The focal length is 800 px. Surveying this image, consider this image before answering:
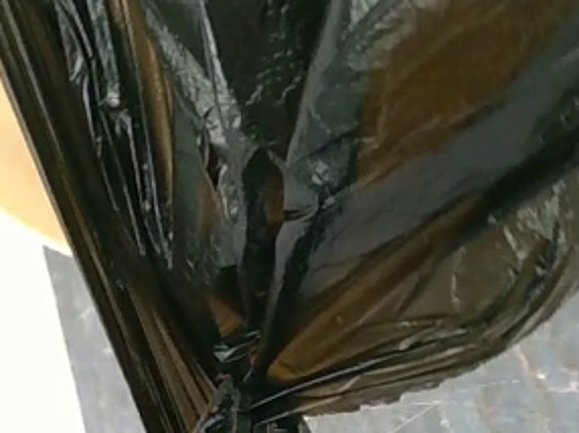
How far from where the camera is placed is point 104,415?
2.229ft

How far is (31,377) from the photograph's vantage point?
2.295ft

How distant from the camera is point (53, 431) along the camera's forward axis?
72.1 cm

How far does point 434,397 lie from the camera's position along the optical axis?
421 millimetres

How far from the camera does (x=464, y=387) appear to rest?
1.329ft
